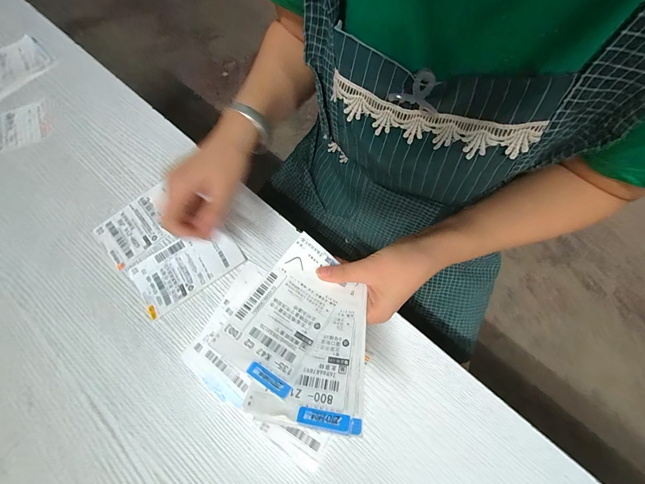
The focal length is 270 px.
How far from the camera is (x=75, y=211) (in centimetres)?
37.2

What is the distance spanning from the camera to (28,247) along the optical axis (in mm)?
358

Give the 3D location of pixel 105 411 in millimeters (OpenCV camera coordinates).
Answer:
(-243, 190, 306)

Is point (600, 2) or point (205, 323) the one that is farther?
point (205, 323)

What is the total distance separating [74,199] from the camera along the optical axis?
378mm

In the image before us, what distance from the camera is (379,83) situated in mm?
227

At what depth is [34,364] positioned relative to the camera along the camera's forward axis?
1.053 feet

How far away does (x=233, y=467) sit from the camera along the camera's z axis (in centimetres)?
28.5

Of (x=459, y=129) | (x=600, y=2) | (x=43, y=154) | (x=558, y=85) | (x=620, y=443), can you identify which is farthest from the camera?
(x=620, y=443)

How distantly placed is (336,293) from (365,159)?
0.15m

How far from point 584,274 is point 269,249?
1.17m

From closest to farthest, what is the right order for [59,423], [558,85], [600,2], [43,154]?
[600,2], [558,85], [59,423], [43,154]

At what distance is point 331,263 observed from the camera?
27.8 centimetres

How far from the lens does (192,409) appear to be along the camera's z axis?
0.30 metres

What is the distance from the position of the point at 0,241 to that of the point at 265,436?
1.409 ft

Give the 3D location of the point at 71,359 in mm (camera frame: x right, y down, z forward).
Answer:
(-292, 137, 319)

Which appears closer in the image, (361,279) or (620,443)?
(361,279)

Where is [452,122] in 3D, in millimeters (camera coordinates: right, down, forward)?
(107, -98, 225)

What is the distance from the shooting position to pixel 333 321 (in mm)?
245

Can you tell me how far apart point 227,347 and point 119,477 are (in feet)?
0.72

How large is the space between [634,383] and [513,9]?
126.2cm

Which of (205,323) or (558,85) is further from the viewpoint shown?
(205,323)

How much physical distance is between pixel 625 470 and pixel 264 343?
123.0 centimetres
